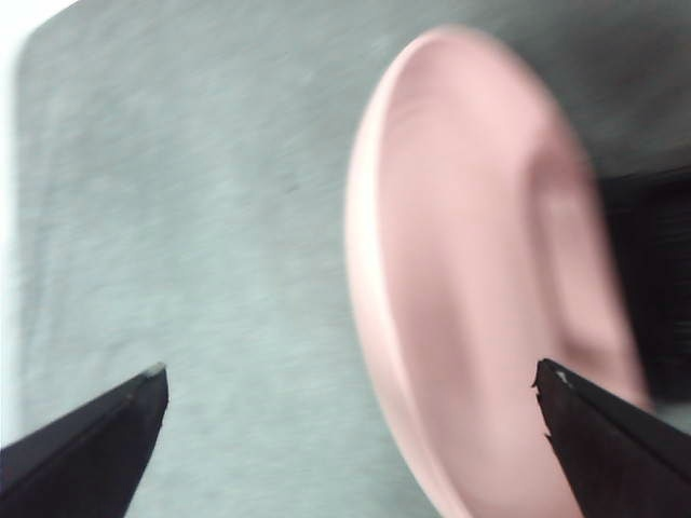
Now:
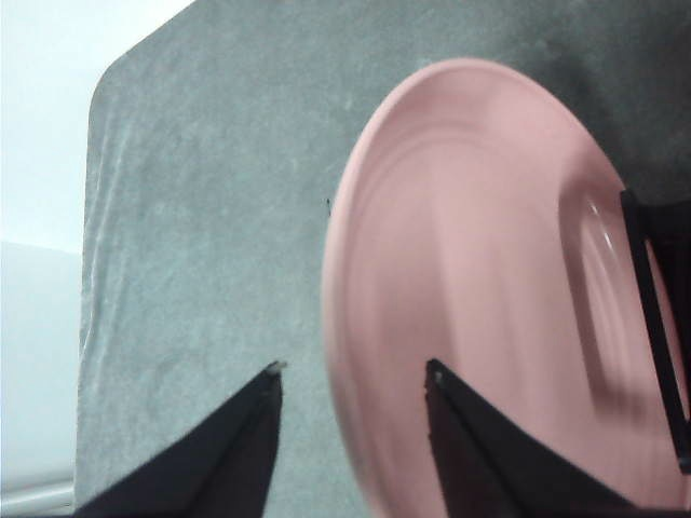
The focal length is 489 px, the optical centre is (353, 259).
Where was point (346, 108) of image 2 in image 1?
[304, 82]
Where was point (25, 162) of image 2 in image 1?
out of view
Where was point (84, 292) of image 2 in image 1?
[18, 273]
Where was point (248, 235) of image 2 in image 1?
[203, 211]
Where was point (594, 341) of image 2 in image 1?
[547, 300]
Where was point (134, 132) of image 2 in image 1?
[66, 102]
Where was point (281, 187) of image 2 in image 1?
[237, 161]
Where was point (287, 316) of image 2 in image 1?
[249, 291]
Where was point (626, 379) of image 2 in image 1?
[574, 332]
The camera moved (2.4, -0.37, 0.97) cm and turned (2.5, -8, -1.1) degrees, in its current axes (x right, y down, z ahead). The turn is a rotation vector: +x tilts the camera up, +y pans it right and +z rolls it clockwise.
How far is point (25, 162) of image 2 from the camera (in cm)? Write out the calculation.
Match in image 1: out of view, so can't triangulate
Depth by eye ≈ 77.6 cm
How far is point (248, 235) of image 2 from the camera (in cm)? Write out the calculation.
Match in image 1: (203, 211)
Lens distortion: small
Corrected for the turn = (203, 211) rotated by (-2.5, 8, 1.1) degrees = (276, 232)
Parallax in x = 276 - 248 = 28 px
Pixels from centre = 276 - 353 = -77 px
Depth = (focal length * move right - pixels from centre * move ahead) / parallax = (489 * 2.4 - (-77) * 0.97) / 28 = (1173.6 - (-74.69)) / 28 = 1248.29 / 28 = 44.6 cm
